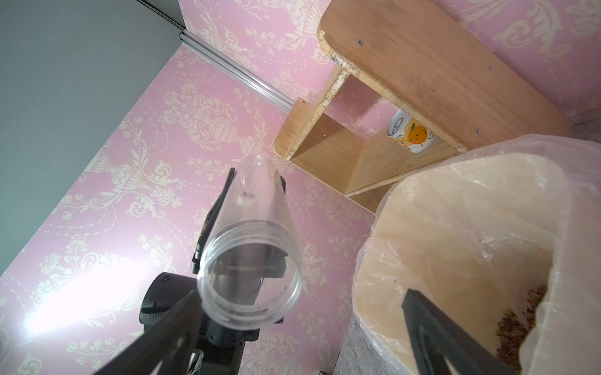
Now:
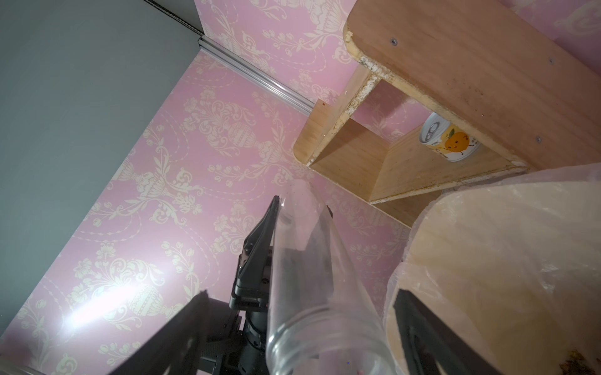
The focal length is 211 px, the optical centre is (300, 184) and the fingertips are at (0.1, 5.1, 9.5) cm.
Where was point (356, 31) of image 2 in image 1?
[328, 30]
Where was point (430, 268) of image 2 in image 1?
[392, 241]
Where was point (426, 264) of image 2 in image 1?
[389, 238]
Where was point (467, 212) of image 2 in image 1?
[422, 192]
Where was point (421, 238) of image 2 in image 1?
[385, 216]
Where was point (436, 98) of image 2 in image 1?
[395, 92]
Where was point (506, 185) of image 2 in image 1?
[448, 164]
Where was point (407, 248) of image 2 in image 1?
[373, 225]
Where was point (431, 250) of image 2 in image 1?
[393, 227]
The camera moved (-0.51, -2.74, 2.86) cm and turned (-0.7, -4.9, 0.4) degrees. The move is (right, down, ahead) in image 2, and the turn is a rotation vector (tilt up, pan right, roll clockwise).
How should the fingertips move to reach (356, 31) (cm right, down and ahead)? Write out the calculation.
Match in image 1: (328, 30)
Lens distortion: small
With the camera's turn undone = (328, 30) rotated by (0.7, 4.9, -0.4) degrees = (346, 23)
Disparity in x = 346 - 356 = -10 px
Pixels from centre = 346 - 300 = 46 px
Depth = (focal length * move right - pixels from centre * move ahead) / disparity = (211 * (-0.51) - 46 * 2.86) / (-10) = (-107.61 - 131.56) / (-10) = -239.17 / (-10) = 23.9 cm
Right of the camera: about 6.3 cm
Down from the camera: about -16.2 cm
From the fingertips = (right, down, depth) - fingertips = (6.3, -16.2, 23.9) - (0.1, 5.1, 9.5) = (6.2, -21.3, 14.4) cm
Between the fingers? no
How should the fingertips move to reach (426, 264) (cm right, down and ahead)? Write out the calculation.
Match in image 1: (389, 238)
Lens distortion: small
With the camera's turn undone = (389, 238) rotated by (0.7, 4.9, -0.4) degrees = (411, 237)
Disparity in y = 237 - 264 = -27 px
Pixels from centre = 237 - 184 = 53 px
Depth = (focal length * move down - pixels from centre * move ahead) / disparity = (211 * (-2.74) - 53 * 2.86) / (-27) = (-578.14 - 151.58) / (-27) = -729.72 / (-27) = 27.0 cm
Right of the camera: about 16.1 cm
Down from the camera: about 9.6 cm
From the fingertips = (right, down, depth) - fingertips = (16.1, 9.6, 27.0) - (0.1, 5.1, 9.5) = (16.0, 4.5, 17.5) cm
Between the fingers? no
